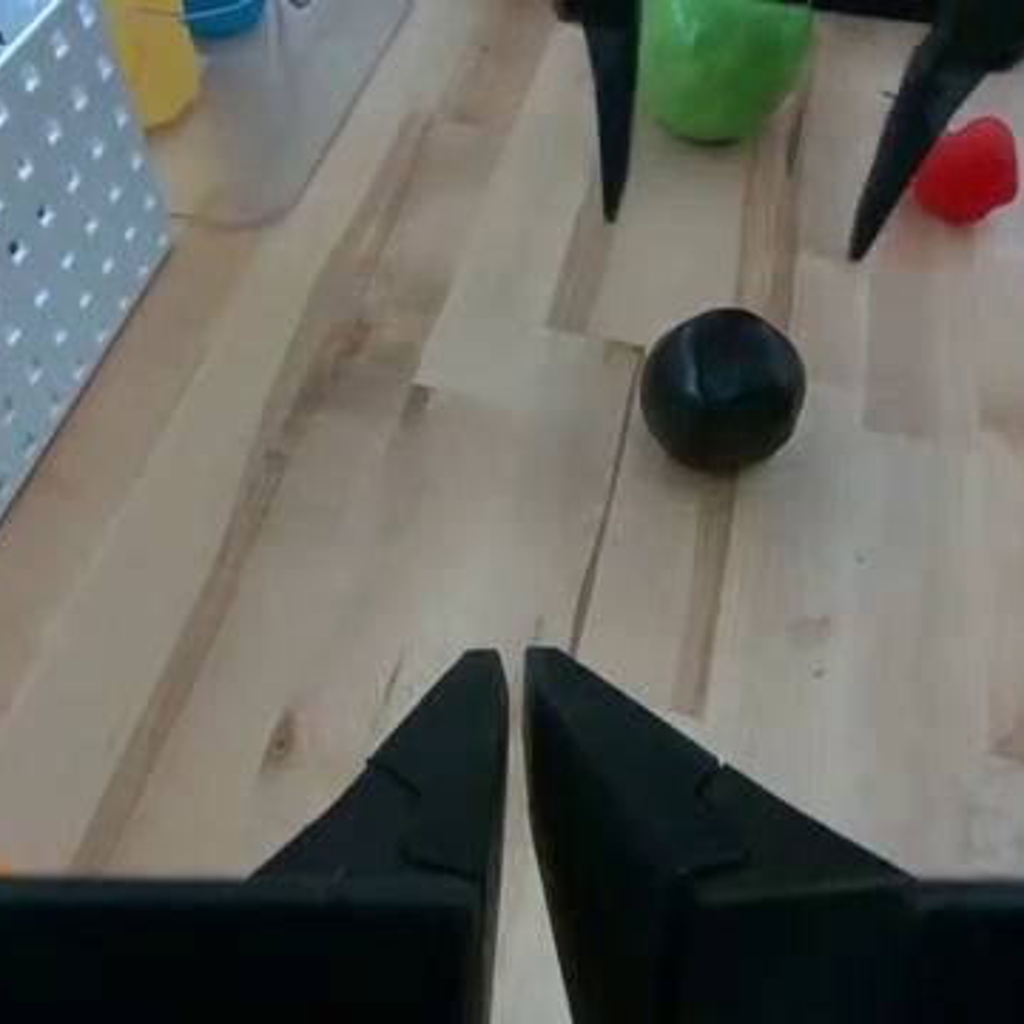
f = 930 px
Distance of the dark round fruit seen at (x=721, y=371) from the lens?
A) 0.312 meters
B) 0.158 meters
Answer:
A) 0.312 meters
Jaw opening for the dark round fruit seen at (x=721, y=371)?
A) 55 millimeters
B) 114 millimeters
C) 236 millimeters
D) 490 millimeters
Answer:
A) 55 millimeters
